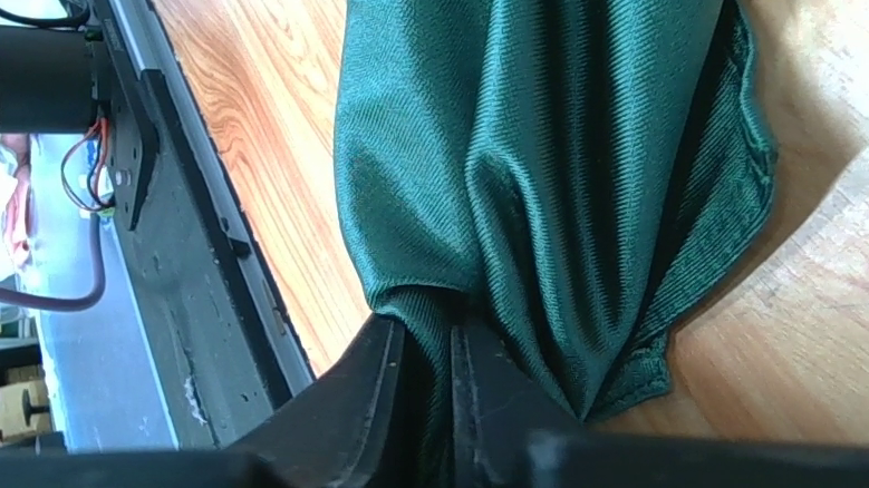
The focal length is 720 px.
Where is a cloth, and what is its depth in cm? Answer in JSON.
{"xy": [556, 152], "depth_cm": 11.8}
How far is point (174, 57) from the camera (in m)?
0.370
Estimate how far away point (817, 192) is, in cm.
10.4
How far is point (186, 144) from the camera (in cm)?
36.9
